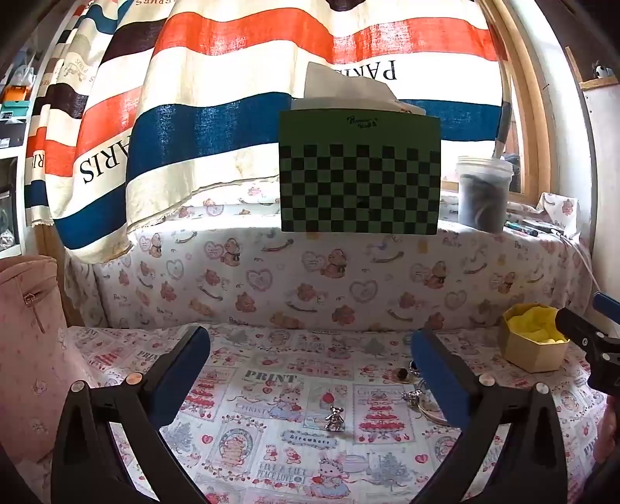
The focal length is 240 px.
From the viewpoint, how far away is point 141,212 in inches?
6.96

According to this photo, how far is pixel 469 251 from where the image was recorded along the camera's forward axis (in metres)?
0.25

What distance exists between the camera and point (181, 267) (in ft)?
0.99

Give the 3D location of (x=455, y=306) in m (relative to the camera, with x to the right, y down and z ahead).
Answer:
(0.201, 0.065, 0.277)

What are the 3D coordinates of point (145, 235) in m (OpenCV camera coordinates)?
(-0.249, -0.036, 0.301)

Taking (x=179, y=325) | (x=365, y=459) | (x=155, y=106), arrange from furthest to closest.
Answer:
(x=179, y=325)
(x=155, y=106)
(x=365, y=459)

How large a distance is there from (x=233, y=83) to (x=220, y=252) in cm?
21.3

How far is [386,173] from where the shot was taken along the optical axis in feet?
0.72

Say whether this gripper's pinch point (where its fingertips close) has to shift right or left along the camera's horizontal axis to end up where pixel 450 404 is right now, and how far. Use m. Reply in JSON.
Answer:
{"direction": "right", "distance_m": 0.050}

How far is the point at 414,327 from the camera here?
0.29 meters

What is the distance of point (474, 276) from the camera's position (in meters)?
0.26

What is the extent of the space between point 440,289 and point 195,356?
28.7cm

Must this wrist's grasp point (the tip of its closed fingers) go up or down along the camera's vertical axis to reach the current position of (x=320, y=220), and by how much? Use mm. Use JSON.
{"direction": "up", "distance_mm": 74}

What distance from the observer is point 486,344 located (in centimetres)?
24.2

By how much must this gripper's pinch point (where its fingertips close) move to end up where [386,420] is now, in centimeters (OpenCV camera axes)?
(6.8, 10.6, 3.4)

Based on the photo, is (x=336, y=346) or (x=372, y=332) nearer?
(x=336, y=346)

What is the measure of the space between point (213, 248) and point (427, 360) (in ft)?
0.91

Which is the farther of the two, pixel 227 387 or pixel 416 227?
pixel 416 227

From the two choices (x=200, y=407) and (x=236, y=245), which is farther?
(x=236, y=245)

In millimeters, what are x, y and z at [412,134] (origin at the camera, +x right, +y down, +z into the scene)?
(106, -126, 201)

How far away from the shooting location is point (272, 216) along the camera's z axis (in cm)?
33.7

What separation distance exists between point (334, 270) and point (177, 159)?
21.5cm

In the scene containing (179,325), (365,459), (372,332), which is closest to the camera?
(365,459)

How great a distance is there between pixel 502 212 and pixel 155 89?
0.45 m

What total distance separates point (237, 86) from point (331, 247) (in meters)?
0.23

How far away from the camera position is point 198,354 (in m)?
0.09

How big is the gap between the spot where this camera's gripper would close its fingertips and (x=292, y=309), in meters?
0.18
